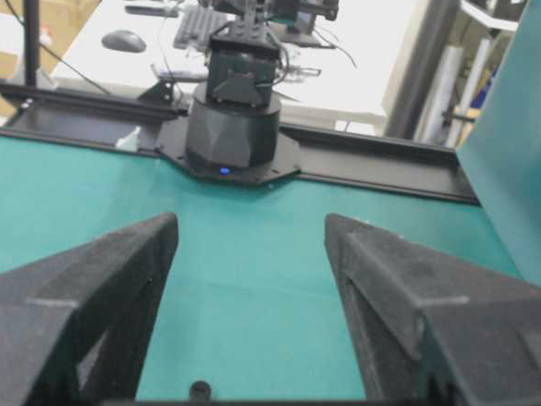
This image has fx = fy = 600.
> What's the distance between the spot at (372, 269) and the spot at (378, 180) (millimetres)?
787
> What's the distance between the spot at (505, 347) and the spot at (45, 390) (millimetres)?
60
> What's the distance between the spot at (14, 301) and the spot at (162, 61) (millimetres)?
1347
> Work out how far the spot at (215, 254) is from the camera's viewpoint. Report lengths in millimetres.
667
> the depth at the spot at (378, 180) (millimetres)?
889
